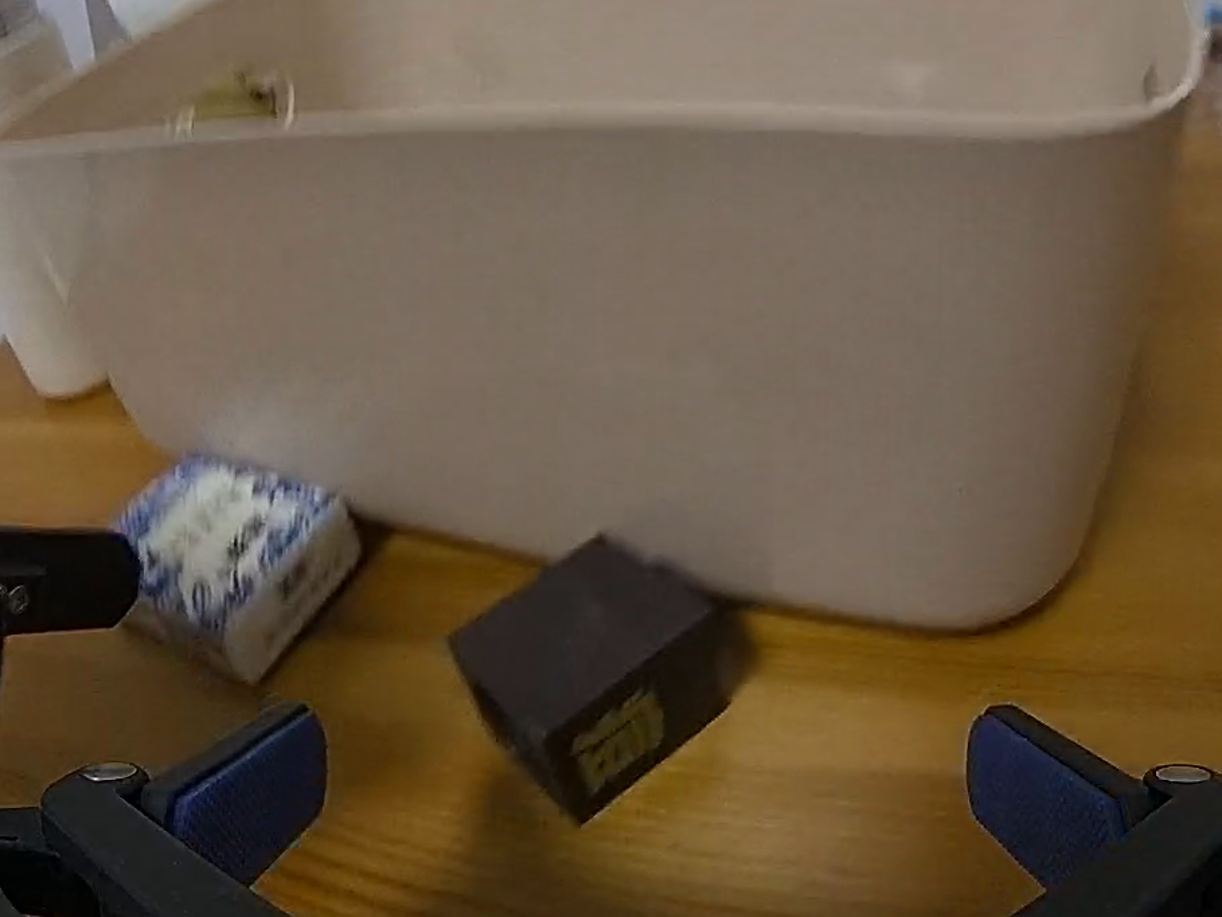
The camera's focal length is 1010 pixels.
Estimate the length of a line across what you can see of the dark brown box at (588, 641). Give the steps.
True span ≈ 4.2 cm
Opposite edges: (537, 577), (676, 750)
Apparent span = √((676 - 537)² + (750 - 577)²) = 222 px
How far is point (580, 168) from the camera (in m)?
0.136
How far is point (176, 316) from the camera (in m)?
0.206
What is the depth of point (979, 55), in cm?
27.8
